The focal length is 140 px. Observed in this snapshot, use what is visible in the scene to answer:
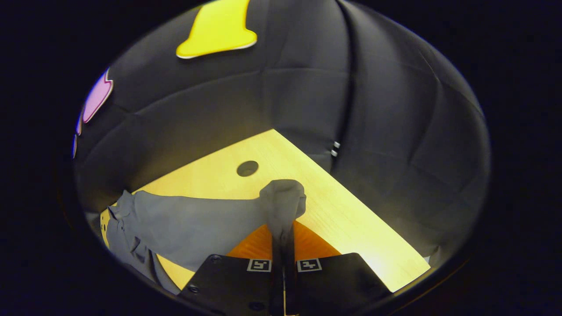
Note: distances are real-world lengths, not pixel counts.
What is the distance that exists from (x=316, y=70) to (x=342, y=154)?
0.373 meters

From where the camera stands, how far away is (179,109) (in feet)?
0.793

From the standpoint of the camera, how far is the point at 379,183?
466mm

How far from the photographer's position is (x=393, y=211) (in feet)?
1.463

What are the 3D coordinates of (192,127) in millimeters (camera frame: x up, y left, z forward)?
(99, 228, 296)

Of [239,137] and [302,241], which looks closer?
[302,241]

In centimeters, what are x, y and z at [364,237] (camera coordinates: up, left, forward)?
(-12.9, -12.4, 15.6)

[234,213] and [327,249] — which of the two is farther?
[234,213]

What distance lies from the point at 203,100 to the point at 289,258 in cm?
35.7

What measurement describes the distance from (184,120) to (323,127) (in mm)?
443

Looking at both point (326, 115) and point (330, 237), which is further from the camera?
point (326, 115)

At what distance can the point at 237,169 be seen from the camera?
0.317 metres

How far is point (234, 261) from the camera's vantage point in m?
0.062

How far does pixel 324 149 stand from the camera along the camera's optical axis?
21.70 inches

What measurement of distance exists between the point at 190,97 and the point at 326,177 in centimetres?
35.8

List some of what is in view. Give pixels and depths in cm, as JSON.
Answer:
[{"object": "sleeve", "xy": [189, 224], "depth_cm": 19.2}]

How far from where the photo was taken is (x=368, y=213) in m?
0.187

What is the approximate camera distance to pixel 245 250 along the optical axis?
8.2 cm
